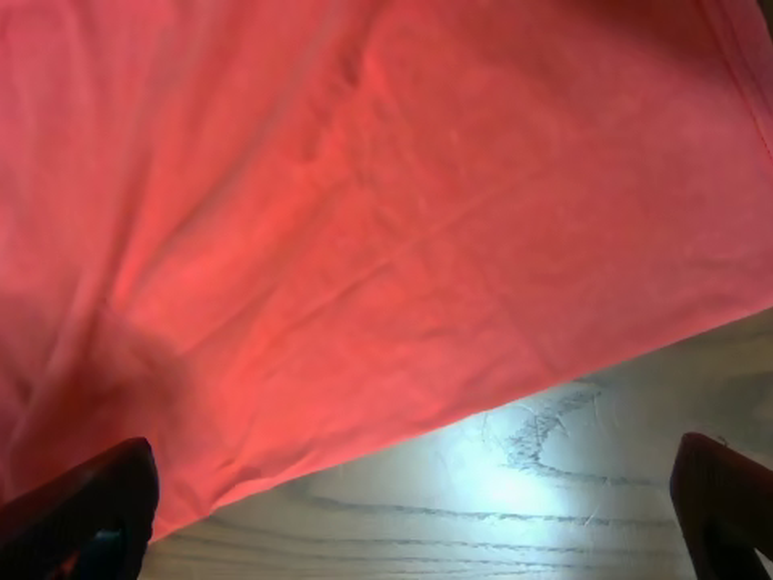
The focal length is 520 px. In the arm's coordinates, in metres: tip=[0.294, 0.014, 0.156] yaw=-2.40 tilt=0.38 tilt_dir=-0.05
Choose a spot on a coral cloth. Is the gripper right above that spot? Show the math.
Coral cloth: at (295, 223)
Spot straight below the gripper: (507, 306)
Error right in the picture ≈ -0.111 m
Error up in the picture ≈ 0.039 m
Picture right, in the arm's axes = (cos(yaw), sin(yaw)) = (cos(-2.40), sin(-2.40)) = (-0.737, -0.675)
Picture up, in the arm's axes = (-sin(yaw), cos(yaw)) = (0.675, -0.737)
Move = error right * picture right + error up * picture up = -0.111 * (-0.737, -0.675) + 0.039 * (0.675, -0.737) = (0.108, 0.046) m
New position = tip + move = (0.294, 0.014) + (0.108, 0.046) = (0.402, 0.060) m
Length of the move = sqrt(0.108^2 + 0.046^2) = 0.117 m
Lined up (within 0.02 m)? 0.117 >= 0.02, so no
